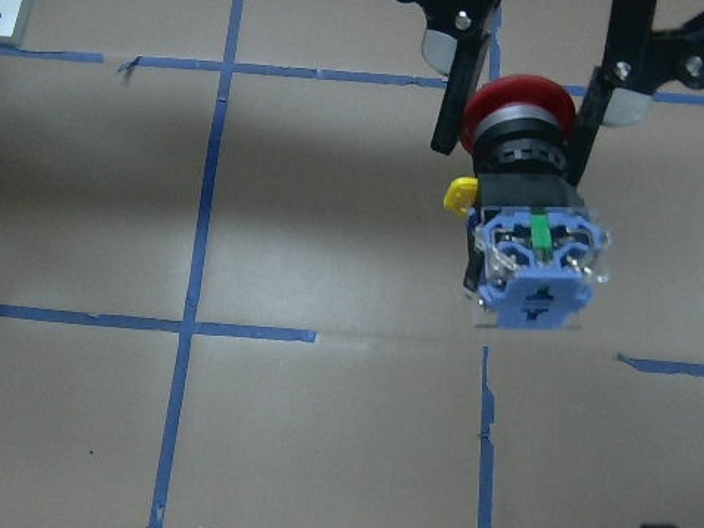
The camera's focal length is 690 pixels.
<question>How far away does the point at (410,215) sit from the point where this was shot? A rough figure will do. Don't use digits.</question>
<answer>twenty-three inches</answer>
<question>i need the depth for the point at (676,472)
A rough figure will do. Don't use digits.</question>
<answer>twenty inches</answer>
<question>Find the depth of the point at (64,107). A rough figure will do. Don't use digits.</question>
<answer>twenty-four inches</answer>
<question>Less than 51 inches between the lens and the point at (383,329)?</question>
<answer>yes</answer>
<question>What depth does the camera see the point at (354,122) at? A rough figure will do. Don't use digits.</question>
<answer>twenty-four inches</answer>
